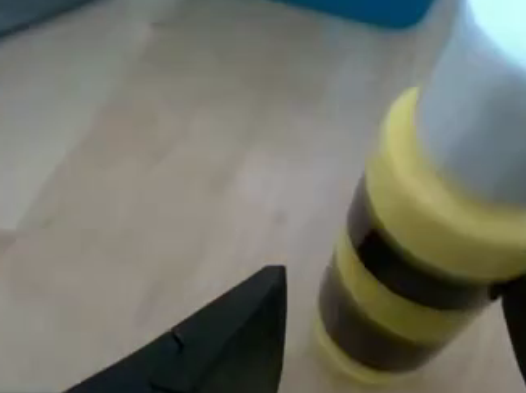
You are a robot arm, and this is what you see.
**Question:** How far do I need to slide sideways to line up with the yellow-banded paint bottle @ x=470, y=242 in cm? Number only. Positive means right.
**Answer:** 1

